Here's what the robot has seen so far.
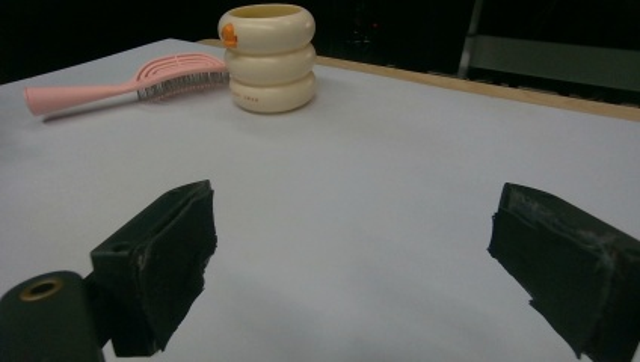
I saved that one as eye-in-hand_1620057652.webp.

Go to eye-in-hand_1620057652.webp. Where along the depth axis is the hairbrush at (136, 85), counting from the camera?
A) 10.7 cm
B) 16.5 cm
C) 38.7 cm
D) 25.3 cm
C) 38.7 cm
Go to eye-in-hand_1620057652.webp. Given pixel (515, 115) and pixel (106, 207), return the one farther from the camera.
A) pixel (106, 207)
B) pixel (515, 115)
B) pixel (515, 115)
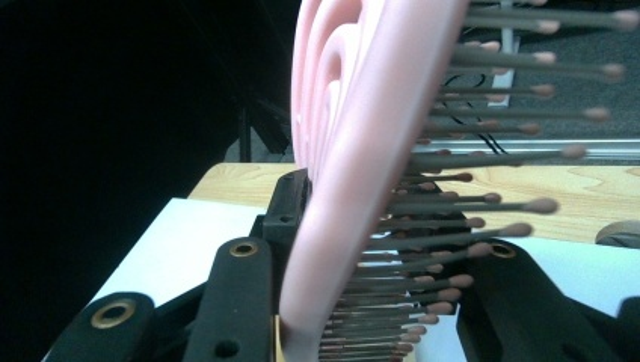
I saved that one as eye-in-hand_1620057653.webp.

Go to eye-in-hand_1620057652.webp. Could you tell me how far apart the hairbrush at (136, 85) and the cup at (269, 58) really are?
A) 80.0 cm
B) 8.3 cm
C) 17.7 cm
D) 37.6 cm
C) 17.7 cm
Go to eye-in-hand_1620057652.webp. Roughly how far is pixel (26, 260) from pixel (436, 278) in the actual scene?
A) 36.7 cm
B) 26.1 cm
B) 26.1 cm
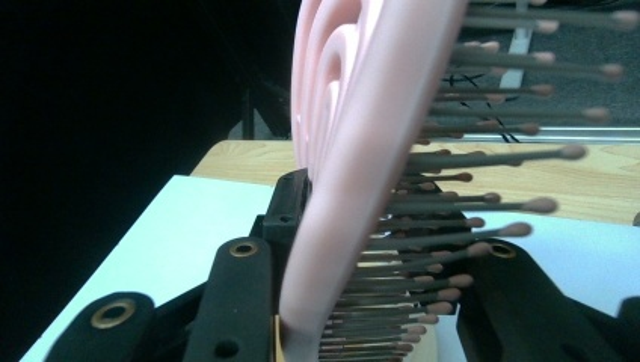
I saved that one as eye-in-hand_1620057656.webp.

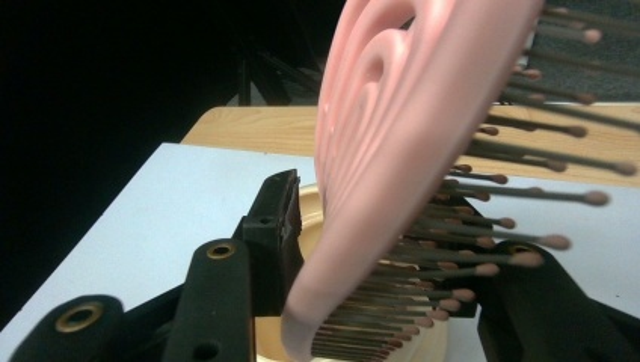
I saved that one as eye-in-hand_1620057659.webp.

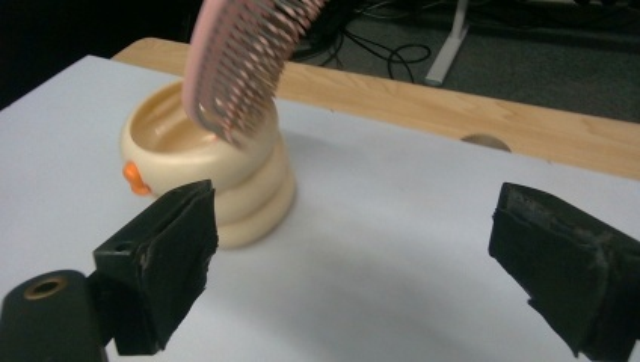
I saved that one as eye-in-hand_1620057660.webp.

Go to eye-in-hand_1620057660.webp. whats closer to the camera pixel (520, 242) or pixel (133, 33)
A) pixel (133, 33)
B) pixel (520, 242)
B) pixel (520, 242)
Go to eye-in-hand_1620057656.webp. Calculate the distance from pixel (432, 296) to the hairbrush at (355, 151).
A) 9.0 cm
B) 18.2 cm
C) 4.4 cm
C) 4.4 cm
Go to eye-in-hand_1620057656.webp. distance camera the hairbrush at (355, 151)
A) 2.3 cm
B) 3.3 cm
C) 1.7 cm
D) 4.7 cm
D) 4.7 cm
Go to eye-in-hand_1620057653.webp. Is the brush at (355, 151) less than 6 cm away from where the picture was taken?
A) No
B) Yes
B) Yes
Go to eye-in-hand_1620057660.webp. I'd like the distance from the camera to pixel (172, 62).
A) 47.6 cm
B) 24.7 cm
A) 47.6 cm
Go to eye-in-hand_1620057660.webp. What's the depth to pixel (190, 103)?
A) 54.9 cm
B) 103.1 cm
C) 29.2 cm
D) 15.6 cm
D) 15.6 cm
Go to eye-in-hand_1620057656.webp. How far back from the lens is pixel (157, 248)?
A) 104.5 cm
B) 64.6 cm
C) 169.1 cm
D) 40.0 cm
D) 40.0 cm
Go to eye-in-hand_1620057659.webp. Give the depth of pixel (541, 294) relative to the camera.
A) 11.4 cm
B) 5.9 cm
B) 5.9 cm
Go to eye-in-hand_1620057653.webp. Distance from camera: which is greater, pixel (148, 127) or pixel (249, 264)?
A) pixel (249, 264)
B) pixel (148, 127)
B) pixel (148, 127)
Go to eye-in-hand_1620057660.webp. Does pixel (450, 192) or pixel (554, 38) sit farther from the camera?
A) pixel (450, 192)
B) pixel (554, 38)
B) pixel (554, 38)
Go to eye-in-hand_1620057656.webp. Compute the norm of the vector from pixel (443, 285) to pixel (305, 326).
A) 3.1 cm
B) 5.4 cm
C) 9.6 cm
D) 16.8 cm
A) 3.1 cm
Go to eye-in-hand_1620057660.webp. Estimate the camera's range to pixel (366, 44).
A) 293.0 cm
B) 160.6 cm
B) 160.6 cm
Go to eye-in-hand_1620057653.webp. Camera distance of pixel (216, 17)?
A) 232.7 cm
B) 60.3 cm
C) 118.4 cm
C) 118.4 cm
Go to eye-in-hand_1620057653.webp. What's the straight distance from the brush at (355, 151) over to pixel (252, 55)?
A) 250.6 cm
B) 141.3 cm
B) 141.3 cm
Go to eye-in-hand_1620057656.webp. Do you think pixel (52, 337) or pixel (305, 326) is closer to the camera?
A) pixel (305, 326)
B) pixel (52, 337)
A) pixel (305, 326)
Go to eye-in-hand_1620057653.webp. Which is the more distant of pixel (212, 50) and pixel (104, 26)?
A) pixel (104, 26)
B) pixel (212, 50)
B) pixel (212, 50)
